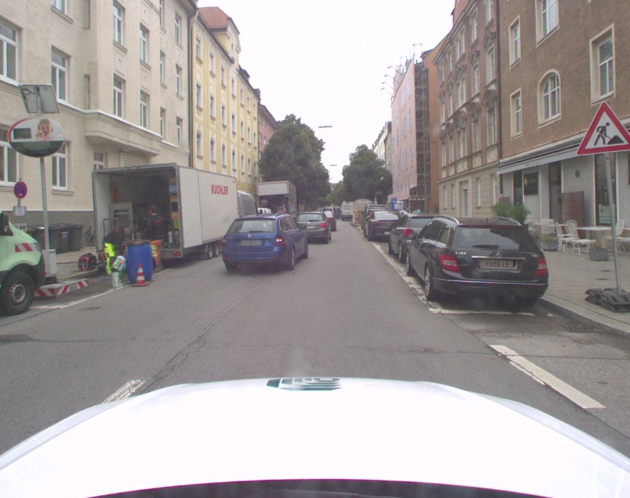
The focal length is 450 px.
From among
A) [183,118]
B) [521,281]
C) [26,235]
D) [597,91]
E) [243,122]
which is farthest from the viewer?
[243,122]

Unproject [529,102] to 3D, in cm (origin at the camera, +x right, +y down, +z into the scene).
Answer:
(948, -645, 1955)

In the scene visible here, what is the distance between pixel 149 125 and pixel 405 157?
31094 mm

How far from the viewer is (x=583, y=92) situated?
598 inches

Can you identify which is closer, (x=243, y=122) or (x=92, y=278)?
(x=92, y=278)

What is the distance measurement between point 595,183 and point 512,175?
7296mm

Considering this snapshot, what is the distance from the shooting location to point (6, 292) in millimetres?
6864

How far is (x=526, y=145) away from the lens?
20.1m

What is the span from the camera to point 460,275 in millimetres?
7020

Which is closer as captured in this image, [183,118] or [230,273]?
[230,273]

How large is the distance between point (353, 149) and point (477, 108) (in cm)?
4463

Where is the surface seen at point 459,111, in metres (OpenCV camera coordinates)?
(9.82, -9.27, 29.87)

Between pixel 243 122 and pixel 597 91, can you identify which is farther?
pixel 243 122

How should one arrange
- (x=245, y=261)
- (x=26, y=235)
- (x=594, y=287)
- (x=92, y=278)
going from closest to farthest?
(x=26, y=235), (x=594, y=287), (x=245, y=261), (x=92, y=278)

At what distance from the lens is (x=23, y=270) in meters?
7.46

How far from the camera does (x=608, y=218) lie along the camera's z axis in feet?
55.6

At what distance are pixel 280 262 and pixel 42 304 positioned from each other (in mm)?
4863

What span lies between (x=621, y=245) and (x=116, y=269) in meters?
14.1

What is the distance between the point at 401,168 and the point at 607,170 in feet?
123

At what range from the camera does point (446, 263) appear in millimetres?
7025

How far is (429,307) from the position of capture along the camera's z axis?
725 cm

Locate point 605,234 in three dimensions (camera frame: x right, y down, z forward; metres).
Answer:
(8.17, -0.46, 12.87)

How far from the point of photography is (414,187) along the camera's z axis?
50.9m
